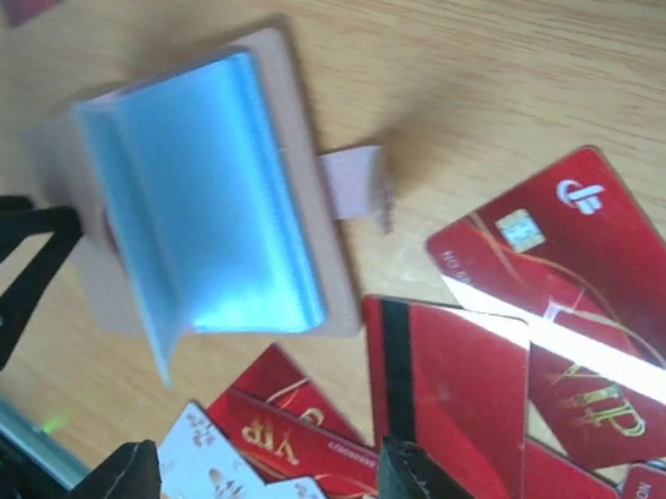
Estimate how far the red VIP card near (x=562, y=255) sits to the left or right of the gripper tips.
Should be 7.8 cm to the right.
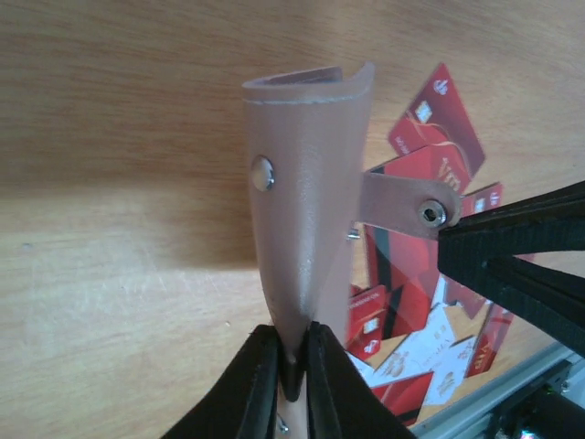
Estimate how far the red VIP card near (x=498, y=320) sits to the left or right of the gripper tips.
Should be 19.6 cm to the right.
